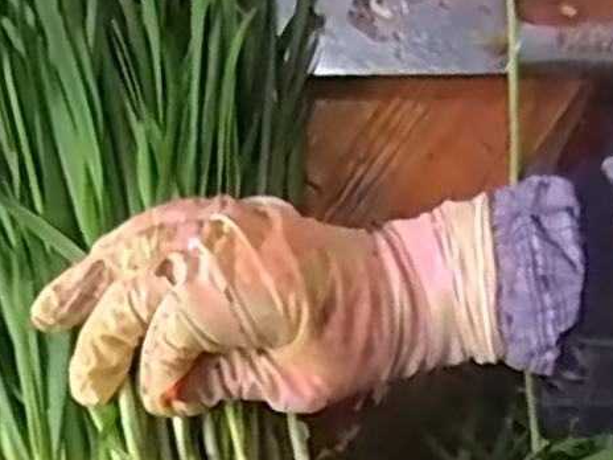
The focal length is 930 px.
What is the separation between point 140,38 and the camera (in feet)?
1.38

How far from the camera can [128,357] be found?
1.146ft

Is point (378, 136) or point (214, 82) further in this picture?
point (378, 136)

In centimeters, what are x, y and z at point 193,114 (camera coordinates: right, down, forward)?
(-5.1, -5.2, 41.3)

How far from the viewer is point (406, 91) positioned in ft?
1.57

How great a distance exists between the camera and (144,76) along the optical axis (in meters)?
0.41

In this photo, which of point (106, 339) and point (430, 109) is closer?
point (106, 339)

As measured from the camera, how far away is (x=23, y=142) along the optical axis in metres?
0.40

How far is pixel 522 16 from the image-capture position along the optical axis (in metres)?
0.50

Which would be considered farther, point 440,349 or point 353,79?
point 353,79

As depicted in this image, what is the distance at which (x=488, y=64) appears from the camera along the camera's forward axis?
48.0 cm

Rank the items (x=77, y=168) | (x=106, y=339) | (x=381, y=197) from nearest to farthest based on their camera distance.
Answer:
(x=106, y=339)
(x=77, y=168)
(x=381, y=197)

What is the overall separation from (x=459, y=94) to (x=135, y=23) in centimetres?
16.8

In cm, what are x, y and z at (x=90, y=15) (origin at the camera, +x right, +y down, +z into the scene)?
(-9.9, -9.9, 41.7)

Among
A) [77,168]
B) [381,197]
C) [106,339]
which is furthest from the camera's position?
[381,197]

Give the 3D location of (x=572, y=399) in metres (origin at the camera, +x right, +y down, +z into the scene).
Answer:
(0.110, 0.070, 0.394)

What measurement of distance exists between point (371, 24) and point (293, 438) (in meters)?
0.23

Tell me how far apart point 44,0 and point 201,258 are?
16.0cm

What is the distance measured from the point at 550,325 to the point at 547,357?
0.72 inches

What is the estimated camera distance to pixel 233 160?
1.352 feet

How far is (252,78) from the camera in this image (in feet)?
1.46

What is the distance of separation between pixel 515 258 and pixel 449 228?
3.1 centimetres

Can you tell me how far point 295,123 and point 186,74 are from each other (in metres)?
0.06
